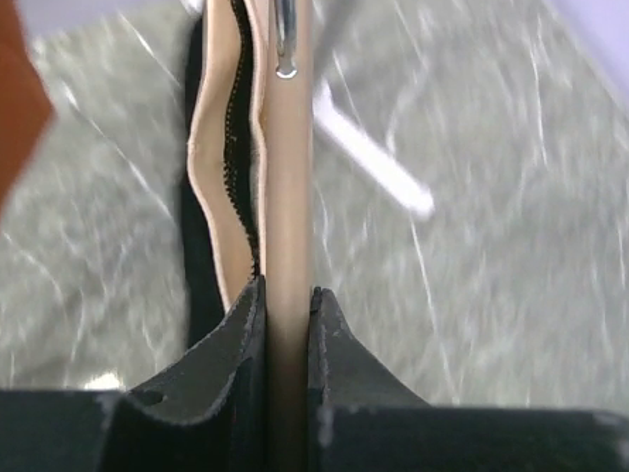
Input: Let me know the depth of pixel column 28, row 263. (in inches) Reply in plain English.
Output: Looking through the camera, pixel column 28, row 263 is about 19.8 inches away.
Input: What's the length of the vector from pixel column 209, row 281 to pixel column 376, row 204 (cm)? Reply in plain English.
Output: The vector from pixel column 209, row 281 to pixel column 376, row 204 has a length of 20.5 centimeters.
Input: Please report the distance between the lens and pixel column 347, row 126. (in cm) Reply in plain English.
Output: The estimated depth of pixel column 347, row 126 from the camera is 61.7 centimeters.
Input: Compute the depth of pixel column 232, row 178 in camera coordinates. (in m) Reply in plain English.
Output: The camera is separated from pixel column 232, row 178 by 0.158 meters.
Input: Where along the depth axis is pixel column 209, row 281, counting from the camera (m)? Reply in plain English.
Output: Pixel column 209, row 281 sits 0.543 meters from the camera.
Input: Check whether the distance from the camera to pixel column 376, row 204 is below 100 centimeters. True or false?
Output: True
